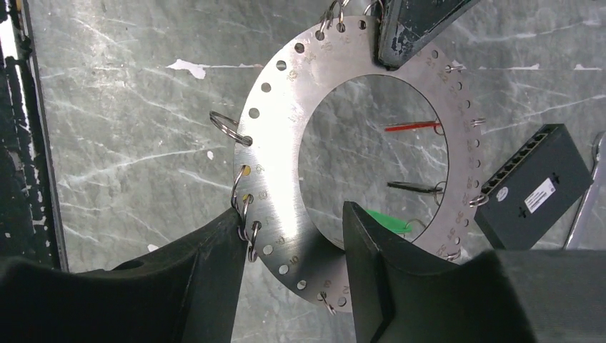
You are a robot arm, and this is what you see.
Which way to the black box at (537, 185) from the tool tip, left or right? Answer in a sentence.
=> To line up with the black box at (537, 185), the gripper must shift right.
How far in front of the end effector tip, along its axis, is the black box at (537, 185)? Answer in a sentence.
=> The axial distance from the jaws to the black box at (537, 185) is 6.0 in.
